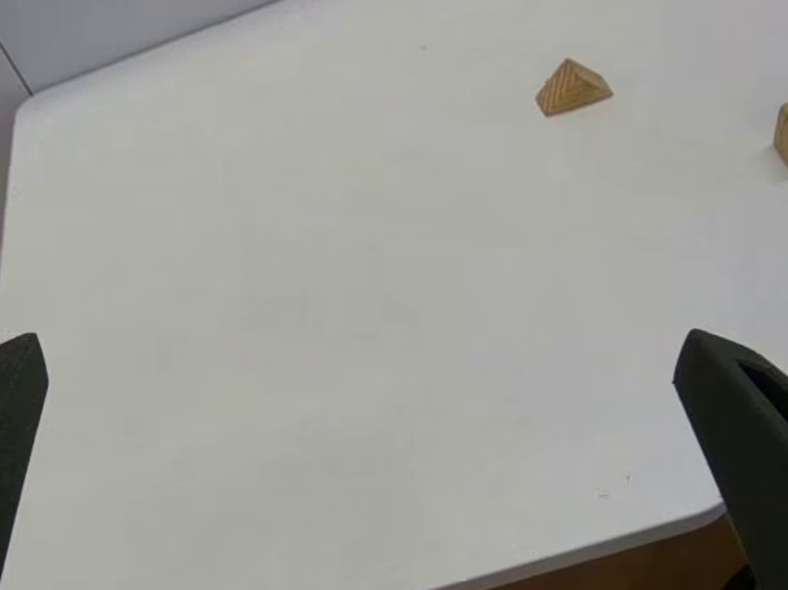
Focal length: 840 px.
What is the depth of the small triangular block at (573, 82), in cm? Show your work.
Physical size: about 4.2 cm
Opposite edges: (537, 96), (598, 74)
Size in pixels = sqrt((598 - 537)^2 + (96 - 74)^2) = 65 px
Depth = focal length * physical size / size in pixels = 840 * 4.2 / 65 = 54.3 cm
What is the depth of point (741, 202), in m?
0.488
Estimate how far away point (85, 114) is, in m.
0.747
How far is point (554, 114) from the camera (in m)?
0.577
